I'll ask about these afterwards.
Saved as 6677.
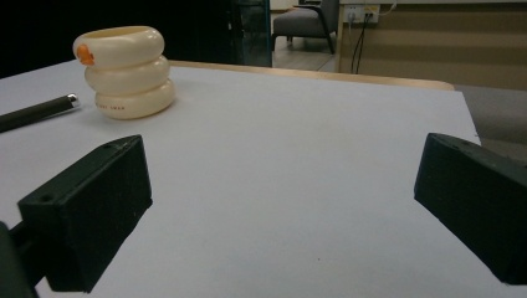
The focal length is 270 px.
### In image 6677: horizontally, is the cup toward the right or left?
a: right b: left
b

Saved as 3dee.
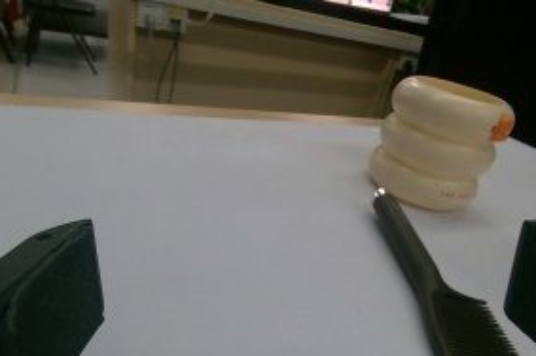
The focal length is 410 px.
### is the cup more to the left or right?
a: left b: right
b

